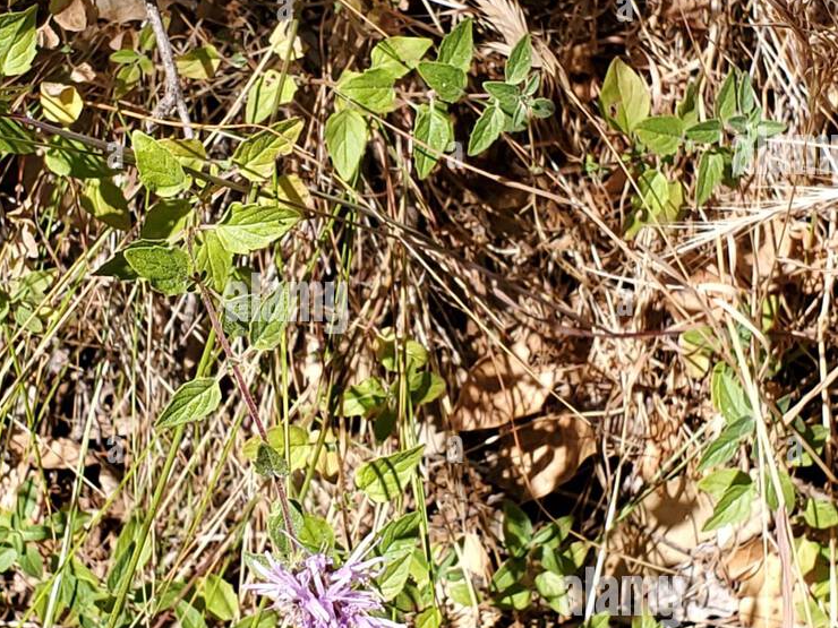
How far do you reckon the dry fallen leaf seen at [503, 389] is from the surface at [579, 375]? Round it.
2cm
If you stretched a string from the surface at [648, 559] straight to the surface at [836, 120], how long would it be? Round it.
12cm
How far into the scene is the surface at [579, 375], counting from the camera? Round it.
43cm
